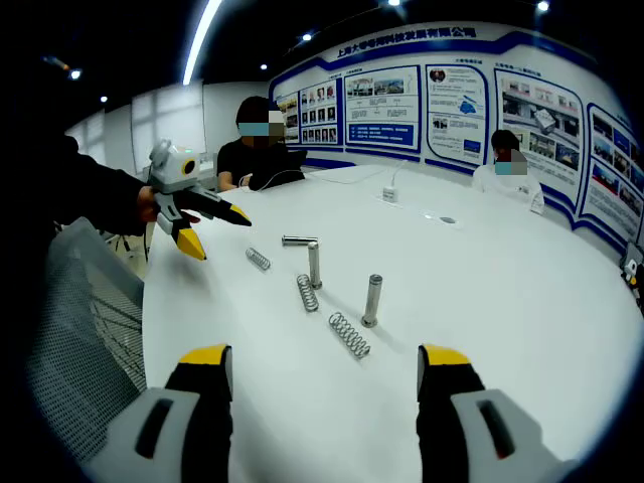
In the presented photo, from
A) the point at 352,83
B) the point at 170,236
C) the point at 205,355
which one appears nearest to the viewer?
the point at 205,355

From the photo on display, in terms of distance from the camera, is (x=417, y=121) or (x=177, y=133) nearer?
(x=417, y=121)

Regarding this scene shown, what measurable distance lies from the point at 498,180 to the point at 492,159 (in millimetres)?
841

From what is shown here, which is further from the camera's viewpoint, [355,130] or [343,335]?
[355,130]

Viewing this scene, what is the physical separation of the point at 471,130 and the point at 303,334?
2211mm

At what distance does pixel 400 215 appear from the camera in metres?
0.458

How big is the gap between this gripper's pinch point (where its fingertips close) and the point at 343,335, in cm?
6.3

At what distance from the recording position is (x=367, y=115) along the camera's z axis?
2283 mm

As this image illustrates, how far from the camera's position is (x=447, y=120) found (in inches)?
61.40

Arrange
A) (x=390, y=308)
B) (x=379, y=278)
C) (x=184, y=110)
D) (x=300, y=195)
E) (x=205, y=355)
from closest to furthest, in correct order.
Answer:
(x=205, y=355), (x=379, y=278), (x=390, y=308), (x=300, y=195), (x=184, y=110)

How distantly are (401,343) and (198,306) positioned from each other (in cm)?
23.2

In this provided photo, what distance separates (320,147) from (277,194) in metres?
3.003

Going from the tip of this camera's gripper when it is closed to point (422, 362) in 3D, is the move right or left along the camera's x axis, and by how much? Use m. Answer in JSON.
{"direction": "right", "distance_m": 0.047}

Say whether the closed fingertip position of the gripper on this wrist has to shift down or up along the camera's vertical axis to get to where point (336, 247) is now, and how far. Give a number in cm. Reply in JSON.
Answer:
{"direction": "up", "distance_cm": 6.5}

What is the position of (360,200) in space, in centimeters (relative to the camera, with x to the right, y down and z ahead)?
(9.4, -12.9, 55.2)

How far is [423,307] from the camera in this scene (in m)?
0.216

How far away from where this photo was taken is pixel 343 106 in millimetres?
2500

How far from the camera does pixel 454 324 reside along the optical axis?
0.621 feet

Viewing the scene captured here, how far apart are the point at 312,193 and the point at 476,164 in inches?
73.03

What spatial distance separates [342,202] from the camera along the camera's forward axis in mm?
543

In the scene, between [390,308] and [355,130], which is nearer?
[390,308]

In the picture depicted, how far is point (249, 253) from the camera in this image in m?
0.315

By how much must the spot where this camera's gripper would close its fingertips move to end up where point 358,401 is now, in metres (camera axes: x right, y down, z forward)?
(0.022, 0.056, 0.005)

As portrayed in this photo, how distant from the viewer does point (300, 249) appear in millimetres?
337

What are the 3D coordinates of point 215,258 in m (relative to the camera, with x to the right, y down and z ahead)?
(-0.180, 0.015, 0.316)

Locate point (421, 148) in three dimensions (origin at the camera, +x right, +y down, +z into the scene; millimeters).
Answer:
(1037, -1090, 1949)

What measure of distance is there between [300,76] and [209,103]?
2.031m
